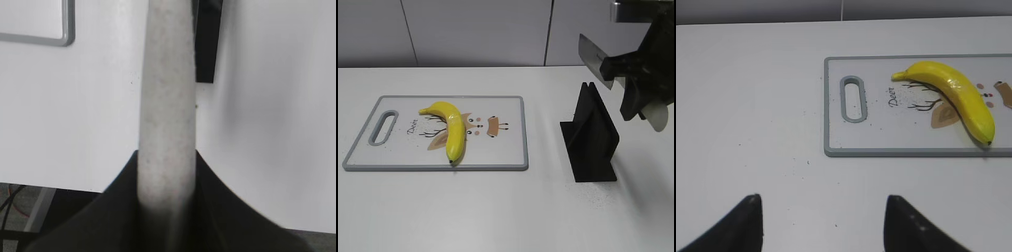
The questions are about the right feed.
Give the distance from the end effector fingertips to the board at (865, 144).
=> 31.2 centimetres.
